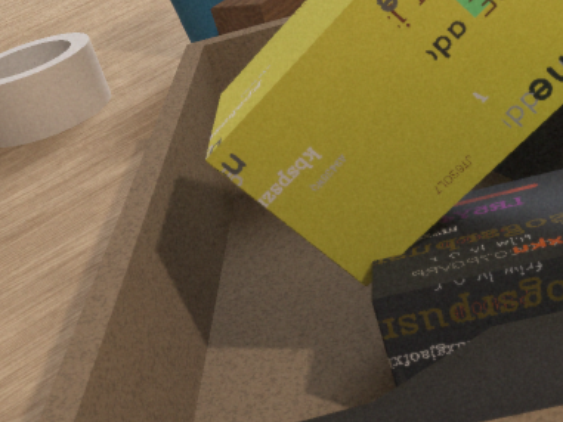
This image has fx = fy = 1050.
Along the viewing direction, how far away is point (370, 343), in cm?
approx. 41.4 centimetres
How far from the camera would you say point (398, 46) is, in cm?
approx. 34.1 centimetres
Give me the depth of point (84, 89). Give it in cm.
approx. 79.0 centimetres
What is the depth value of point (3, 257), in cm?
approx. 60.6 centimetres
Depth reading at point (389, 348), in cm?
approx. 35.2 centimetres
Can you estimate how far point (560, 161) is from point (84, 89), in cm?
approx. 42.9 centimetres
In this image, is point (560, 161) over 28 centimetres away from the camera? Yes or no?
yes
